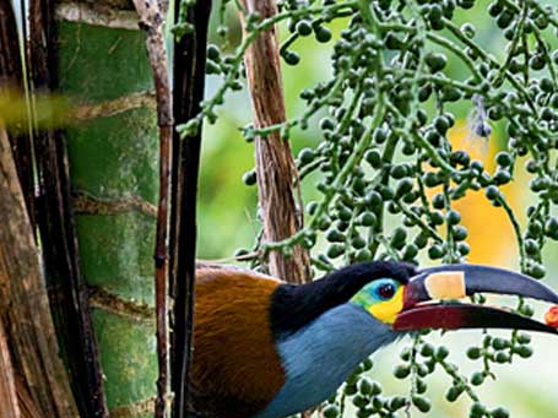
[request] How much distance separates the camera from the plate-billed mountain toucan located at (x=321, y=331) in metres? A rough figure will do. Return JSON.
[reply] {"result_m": 1.2}
